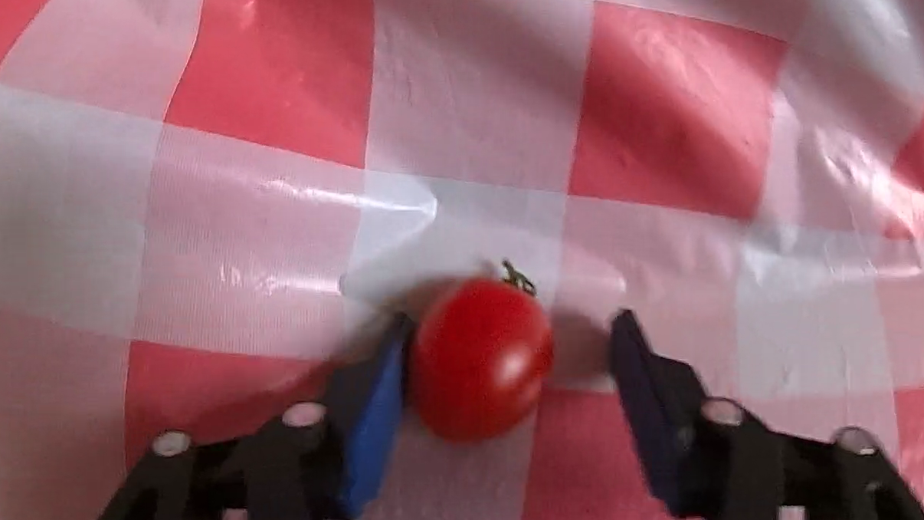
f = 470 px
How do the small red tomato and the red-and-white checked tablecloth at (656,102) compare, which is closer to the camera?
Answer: The small red tomato.
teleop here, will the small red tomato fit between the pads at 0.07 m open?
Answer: Yes.
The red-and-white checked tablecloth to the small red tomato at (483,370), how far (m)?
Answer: 0.085 m.
